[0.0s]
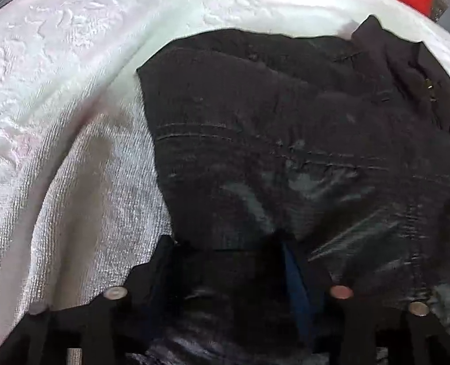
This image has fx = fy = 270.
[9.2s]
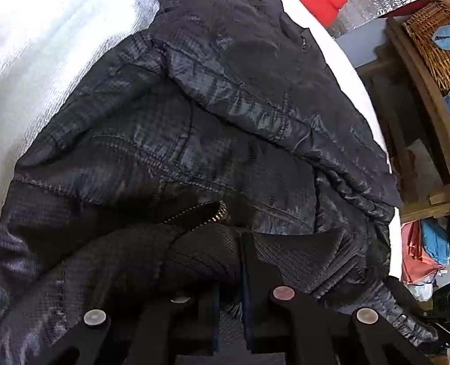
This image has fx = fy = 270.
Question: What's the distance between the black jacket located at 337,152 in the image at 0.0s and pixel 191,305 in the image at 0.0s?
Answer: 100 millimeters

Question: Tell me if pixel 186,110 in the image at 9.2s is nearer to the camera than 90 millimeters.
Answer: no

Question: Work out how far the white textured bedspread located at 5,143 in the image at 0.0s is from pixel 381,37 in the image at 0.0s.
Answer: 374 millimeters

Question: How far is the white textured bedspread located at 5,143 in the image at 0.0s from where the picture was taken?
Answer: 145 millimeters

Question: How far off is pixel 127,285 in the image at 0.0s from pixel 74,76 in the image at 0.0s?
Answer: 167 millimeters

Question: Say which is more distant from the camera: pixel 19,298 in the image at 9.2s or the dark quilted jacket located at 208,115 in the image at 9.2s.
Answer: the dark quilted jacket located at 208,115 in the image at 9.2s

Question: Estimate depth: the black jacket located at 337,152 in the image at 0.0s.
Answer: 130 millimeters

